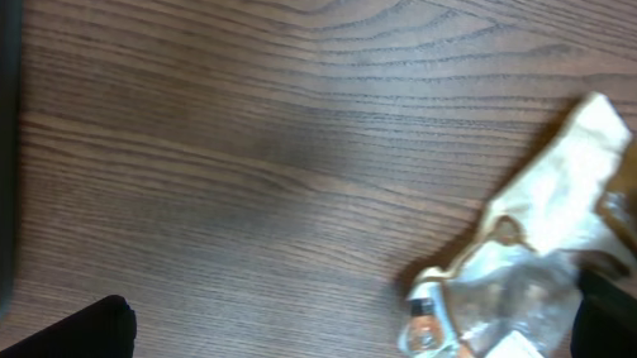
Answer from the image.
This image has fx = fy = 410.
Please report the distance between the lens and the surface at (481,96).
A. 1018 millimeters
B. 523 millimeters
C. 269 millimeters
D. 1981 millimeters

C.

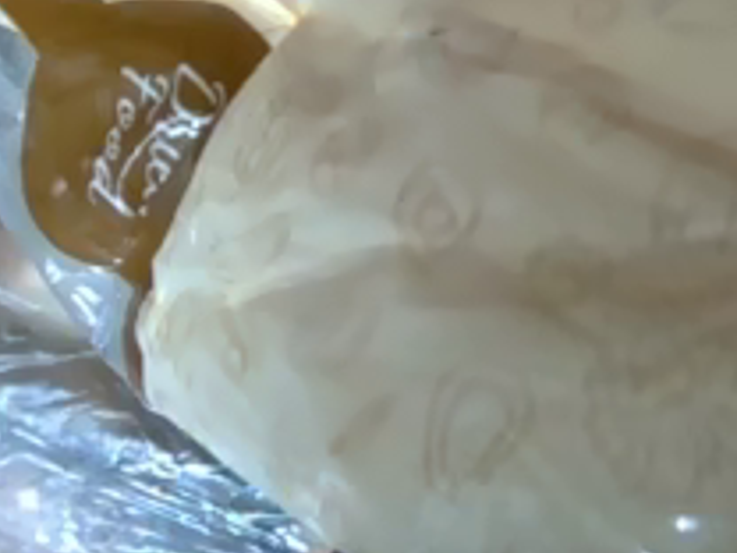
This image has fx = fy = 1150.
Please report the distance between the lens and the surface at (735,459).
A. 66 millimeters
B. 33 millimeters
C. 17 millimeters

A.

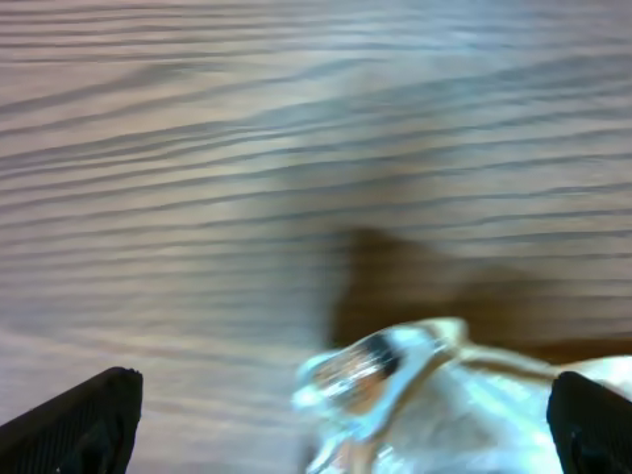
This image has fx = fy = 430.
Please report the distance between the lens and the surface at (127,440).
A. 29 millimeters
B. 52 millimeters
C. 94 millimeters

C.

